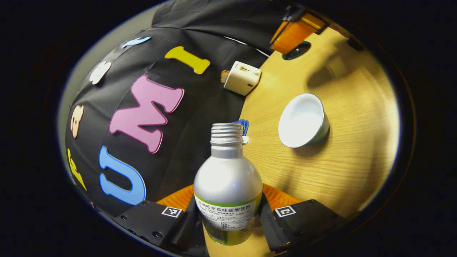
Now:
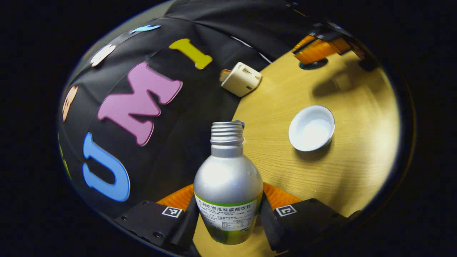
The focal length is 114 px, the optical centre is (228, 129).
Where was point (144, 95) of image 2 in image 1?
[149, 107]
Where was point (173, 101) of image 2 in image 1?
[178, 109]
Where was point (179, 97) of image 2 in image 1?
[182, 104]
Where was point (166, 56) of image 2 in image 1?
[164, 67]
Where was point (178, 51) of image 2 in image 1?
[175, 60]
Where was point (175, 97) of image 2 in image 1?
[179, 104]
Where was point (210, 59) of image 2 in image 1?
[208, 62]
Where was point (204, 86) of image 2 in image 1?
[206, 90]
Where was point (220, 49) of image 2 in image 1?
[215, 51]
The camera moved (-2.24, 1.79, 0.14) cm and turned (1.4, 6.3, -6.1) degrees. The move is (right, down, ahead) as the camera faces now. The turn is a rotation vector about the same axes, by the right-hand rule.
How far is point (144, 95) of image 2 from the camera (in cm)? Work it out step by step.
Match in image 1: (149, 107)
Lens distortion: too large to triangulate
Depth ≈ 35.3 cm
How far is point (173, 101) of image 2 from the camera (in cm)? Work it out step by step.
Match in image 1: (178, 109)
Lens distortion: too large to triangulate
Depth ≈ 42.9 cm
